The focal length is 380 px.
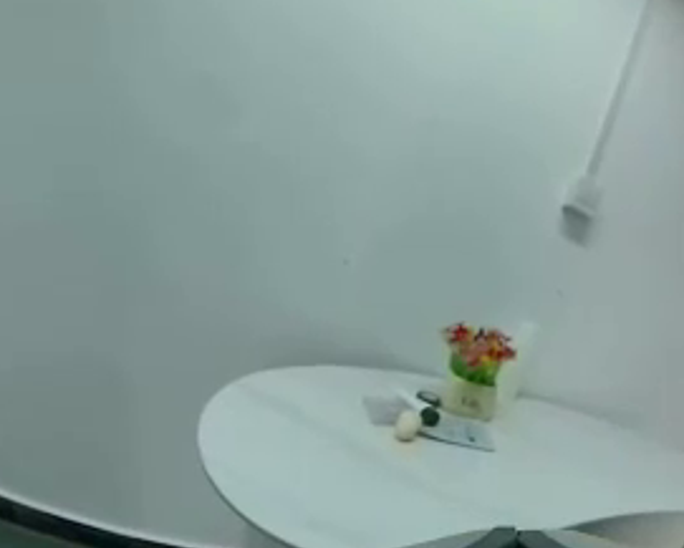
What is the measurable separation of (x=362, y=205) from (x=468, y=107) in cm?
33.8

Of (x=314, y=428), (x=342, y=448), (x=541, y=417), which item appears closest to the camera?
(x=342, y=448)

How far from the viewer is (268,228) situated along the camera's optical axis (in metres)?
0.888

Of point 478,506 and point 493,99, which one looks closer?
point 478,506

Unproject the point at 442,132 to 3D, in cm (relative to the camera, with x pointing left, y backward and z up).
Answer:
(-21.2, -86.1, 33.2)

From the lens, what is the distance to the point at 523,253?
2.903 ft

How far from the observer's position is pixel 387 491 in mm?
441

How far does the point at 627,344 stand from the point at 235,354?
1.082 m

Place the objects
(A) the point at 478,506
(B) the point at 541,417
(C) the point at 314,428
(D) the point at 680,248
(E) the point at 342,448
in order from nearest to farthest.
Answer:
1. (A) the point at 478,506
2. (E) the point at 342,448
3. (C) the point at 314,428
4. (B) the point at 541,417
5. (D) the point at 680,248

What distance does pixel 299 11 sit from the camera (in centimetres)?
83.7

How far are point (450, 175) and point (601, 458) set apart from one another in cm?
73.8

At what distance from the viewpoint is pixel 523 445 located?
0.626 meters

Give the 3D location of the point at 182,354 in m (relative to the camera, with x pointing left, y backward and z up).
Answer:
(0.373, -0.919, -0.173)

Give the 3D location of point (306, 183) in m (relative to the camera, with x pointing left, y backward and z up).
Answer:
(0.080, -0.878, 0.196)

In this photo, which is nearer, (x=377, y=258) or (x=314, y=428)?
(x=314, y=428)

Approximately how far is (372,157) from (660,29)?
3.136 ft

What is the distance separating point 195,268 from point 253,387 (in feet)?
1.152

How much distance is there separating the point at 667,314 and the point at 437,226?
2.652ft

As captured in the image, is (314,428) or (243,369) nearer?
(314,428)

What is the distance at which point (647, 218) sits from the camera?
0.865 m

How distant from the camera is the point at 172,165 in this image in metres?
0.876

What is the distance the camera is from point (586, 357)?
910 millimetres

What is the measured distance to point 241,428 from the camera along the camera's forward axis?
0.533 meters
